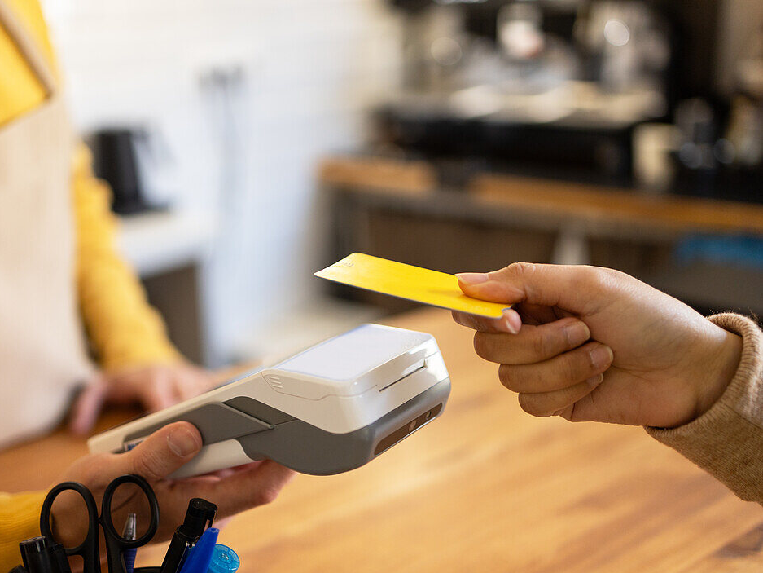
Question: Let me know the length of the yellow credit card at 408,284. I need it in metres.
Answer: 0.088

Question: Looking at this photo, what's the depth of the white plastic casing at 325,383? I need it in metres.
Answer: 0.561

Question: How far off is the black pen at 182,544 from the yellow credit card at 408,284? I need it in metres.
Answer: 0.154

